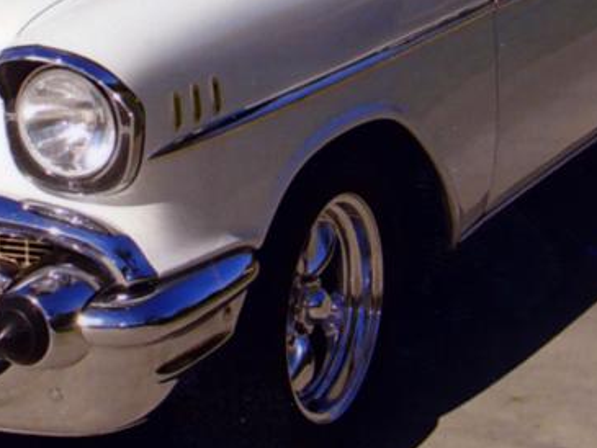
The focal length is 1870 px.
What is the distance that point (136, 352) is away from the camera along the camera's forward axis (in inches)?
140

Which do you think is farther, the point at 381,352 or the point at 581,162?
the point at 581,162

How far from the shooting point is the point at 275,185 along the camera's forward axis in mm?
3932

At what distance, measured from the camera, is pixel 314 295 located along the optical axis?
4316mm

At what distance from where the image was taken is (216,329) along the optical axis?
3.72 metres

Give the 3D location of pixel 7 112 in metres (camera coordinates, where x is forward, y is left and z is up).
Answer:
(3.60, 0.56, 0.22)

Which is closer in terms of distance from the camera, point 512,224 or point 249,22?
point 249,22

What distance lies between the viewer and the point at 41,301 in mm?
3496

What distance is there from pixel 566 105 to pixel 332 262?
1.18 meters

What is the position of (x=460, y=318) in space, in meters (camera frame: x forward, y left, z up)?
(5.35, -0.46, -0.26)

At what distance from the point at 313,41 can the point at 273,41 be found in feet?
0.48

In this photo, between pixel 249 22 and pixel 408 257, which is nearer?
pixel 249 22

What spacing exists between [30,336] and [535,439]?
1.56 metres

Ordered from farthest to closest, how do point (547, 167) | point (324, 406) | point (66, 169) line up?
point (547, 167) → point (324, 406) → point (66, 169)

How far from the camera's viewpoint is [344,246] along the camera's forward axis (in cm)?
442

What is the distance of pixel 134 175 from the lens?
3.58 meters

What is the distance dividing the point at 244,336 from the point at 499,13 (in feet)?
4.33

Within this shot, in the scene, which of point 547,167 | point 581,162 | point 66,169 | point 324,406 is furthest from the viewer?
point 581,162

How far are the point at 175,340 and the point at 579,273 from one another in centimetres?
237

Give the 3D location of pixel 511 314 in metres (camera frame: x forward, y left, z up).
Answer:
(5.38, -0.60, -0.26)

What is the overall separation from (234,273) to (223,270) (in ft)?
0.10

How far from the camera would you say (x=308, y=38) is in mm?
4040

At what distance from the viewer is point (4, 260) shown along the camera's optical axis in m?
3.62
